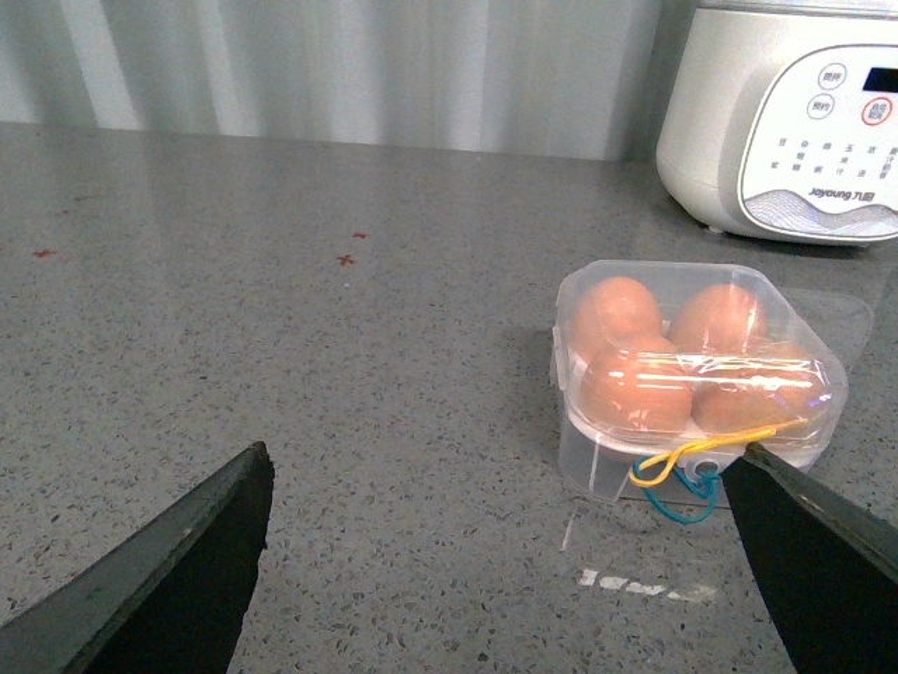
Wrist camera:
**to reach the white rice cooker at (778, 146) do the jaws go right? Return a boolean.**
True

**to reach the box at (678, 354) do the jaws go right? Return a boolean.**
True

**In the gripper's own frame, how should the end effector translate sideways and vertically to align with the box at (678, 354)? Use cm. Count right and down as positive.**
(8.0, 4.1)

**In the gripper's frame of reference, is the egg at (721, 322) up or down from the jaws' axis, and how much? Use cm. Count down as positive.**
4.5

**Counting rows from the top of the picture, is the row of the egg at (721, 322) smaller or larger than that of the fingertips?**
Smaller

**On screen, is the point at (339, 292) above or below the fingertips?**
Above

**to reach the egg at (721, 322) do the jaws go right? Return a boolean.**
True

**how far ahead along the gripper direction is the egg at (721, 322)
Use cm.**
14.0

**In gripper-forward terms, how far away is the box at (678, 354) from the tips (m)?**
0.106

